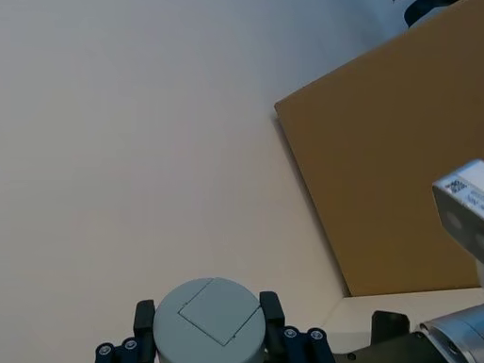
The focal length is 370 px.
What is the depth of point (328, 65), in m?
1.280
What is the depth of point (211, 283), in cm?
17.1
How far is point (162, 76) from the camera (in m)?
0.703
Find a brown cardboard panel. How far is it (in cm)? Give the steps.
Location: (398, 176)
Endpoints: (383, 44), (383, 293)
Apparent size = 293 - 44 = 249 px
Real size: about 54.4 cm
Depth = focal length * real size / apparent size = 370 * 54.4 / 249 = 80.8 cm
